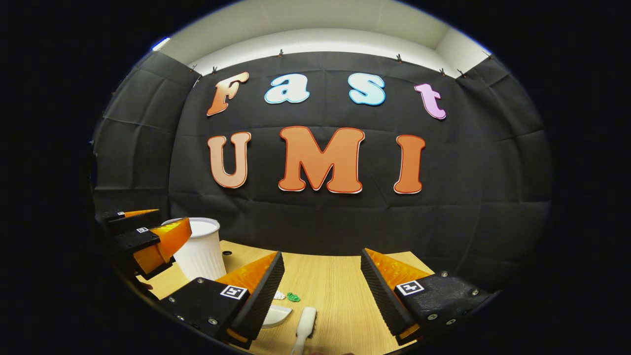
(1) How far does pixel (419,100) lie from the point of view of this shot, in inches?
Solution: I'd estimate 19.9 inches.
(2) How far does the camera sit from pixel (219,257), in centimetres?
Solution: I'd estimate 38.0 centimetres.
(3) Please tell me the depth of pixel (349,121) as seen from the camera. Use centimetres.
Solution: About 55.1 centimetres.
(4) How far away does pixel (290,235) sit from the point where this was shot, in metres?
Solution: It's roughly 0.628 metres from the lens.
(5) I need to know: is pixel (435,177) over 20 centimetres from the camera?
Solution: yes
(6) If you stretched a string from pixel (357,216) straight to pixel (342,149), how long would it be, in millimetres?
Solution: Around 291 millimetres, point to point.
